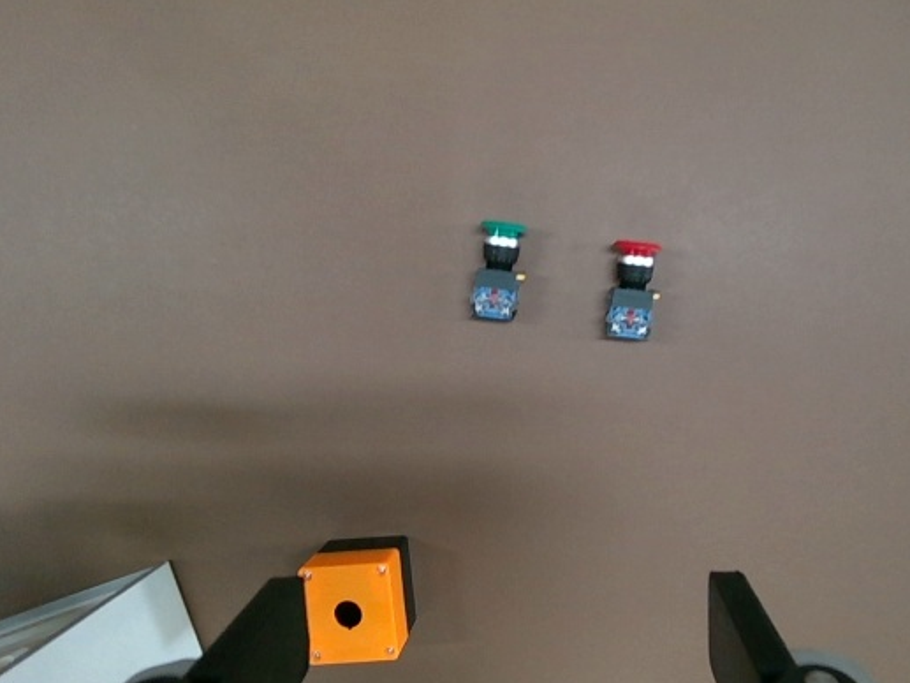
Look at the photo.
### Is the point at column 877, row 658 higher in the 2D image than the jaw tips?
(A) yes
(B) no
B

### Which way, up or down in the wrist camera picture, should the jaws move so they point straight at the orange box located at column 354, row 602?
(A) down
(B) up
A

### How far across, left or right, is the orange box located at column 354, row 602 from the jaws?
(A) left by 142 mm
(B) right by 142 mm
A

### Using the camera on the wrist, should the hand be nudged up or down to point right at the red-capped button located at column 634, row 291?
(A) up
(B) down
A

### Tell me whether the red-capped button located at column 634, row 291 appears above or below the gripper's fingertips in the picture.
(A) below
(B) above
B

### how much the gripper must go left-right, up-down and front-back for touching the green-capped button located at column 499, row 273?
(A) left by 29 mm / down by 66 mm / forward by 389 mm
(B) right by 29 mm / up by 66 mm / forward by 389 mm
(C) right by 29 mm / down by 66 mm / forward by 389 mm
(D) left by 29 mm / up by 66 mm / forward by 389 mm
D

